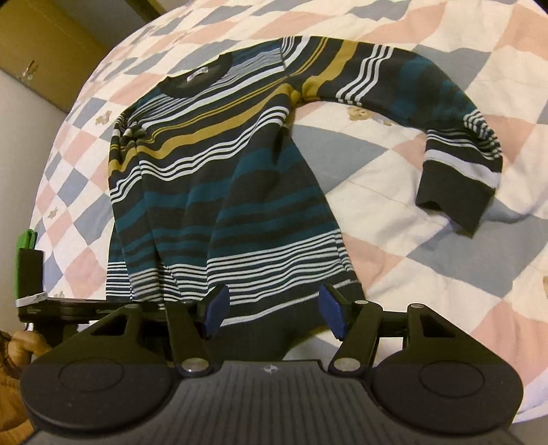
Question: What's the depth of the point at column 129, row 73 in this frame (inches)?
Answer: 26.0 in

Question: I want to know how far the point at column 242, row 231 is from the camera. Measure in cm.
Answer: 30.9 cm

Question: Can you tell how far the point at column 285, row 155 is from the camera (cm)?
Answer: 32.5 cm

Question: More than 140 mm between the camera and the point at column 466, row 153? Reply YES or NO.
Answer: YES

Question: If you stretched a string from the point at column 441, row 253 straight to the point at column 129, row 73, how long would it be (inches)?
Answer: 38.5 in

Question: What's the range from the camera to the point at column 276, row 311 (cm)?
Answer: 27.0 cm

